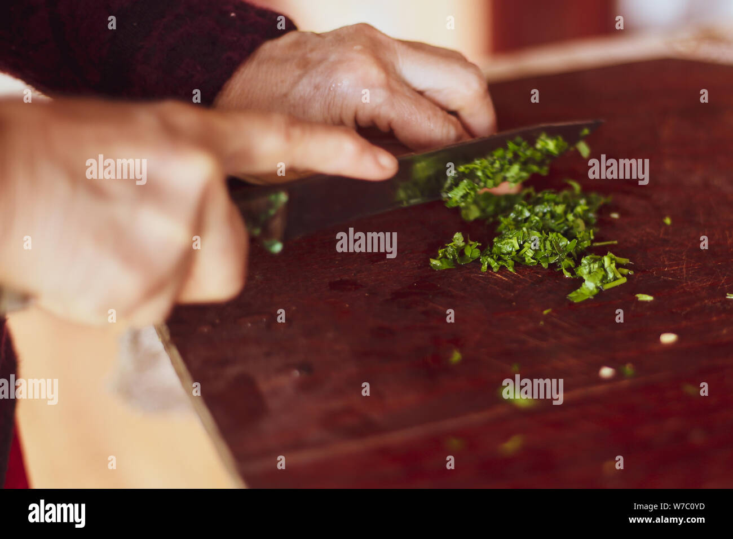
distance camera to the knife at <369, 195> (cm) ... 40.5
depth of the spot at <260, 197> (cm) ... 36.1
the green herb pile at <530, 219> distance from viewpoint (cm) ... 41.2
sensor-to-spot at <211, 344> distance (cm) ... 35.2
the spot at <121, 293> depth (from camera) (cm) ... 31.3
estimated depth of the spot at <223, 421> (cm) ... 32.1
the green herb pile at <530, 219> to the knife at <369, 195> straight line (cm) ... 7.2
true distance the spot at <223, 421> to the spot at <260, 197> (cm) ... 9.0
